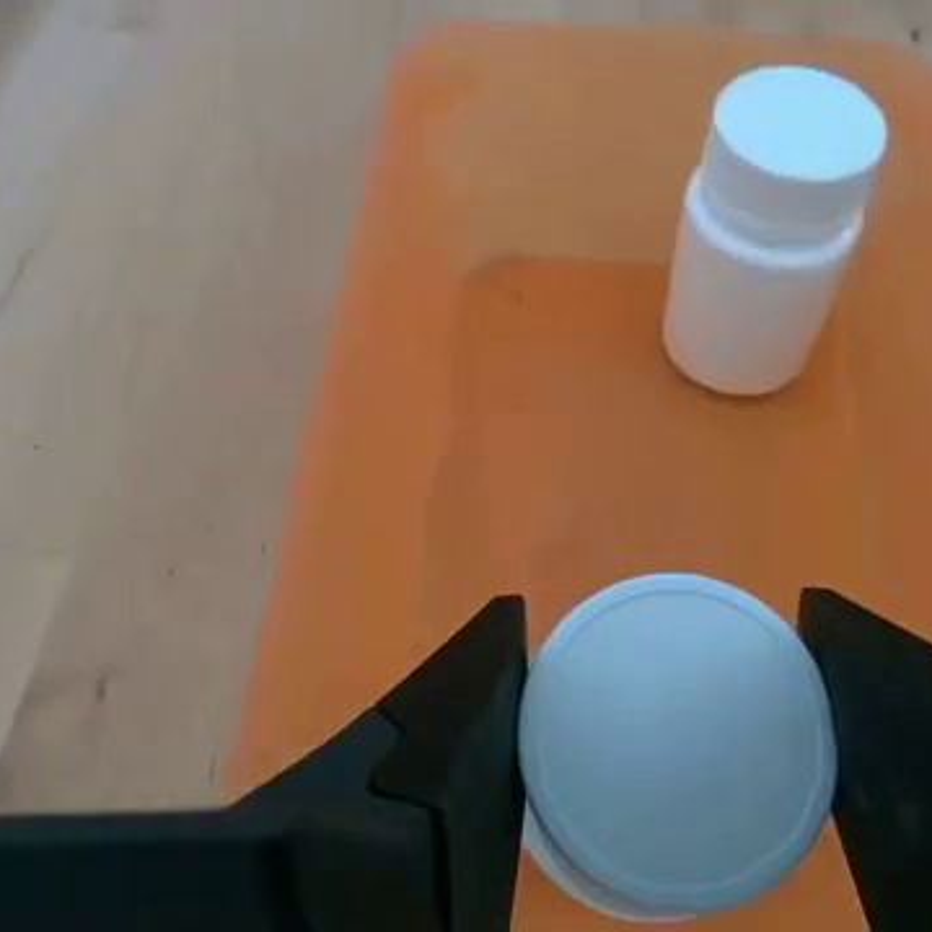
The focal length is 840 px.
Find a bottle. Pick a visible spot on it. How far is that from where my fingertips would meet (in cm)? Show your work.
Where the fingertips would meet: at (657, 622), depth ≈ 11.0 cm
Bottle: at (798, 130), depth ≈ 16.9 cm
Ahead = object depth - fingertip depth = 16.9 - 11.0 = 5.9 cm
Right of the fingertips ≈ 3.4 cm
Down from the fingertips ≈ -8.9 cm
Straight-line distance = √(ahead² + right² + down²) = √(5.9² + 3.4² + (-8.9)²) = 11.2 cm
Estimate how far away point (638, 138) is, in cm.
27.1
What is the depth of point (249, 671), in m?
0.184
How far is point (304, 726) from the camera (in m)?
0.178
